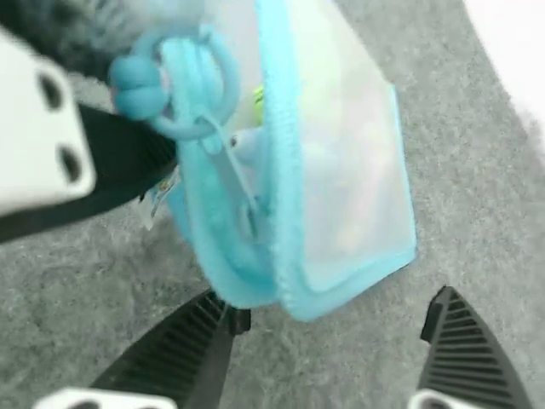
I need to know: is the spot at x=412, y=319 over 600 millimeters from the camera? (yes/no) No
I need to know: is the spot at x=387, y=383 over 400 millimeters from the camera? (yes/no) No
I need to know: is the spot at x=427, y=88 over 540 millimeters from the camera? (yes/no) No
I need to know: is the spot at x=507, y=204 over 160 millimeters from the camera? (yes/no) Yes
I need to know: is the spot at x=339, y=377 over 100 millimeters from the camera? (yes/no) Yes
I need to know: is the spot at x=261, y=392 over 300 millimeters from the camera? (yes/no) No
